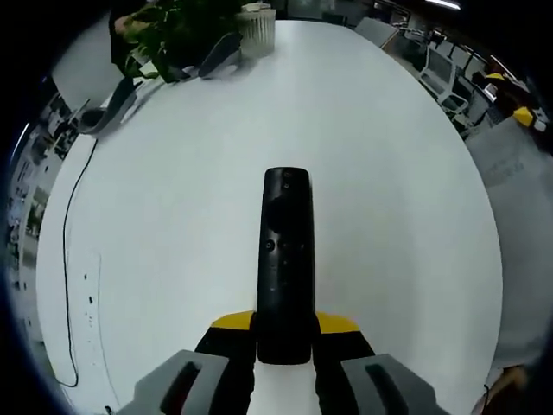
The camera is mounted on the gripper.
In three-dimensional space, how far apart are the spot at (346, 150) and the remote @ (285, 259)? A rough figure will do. 13 cm
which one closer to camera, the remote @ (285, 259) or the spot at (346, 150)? the remote @ (285, 259)
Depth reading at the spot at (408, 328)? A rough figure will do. 11 cm
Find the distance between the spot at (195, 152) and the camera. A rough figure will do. 18 cm
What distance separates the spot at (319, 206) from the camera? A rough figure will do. 15 cm
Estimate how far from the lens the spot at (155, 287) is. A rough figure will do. 13 cm
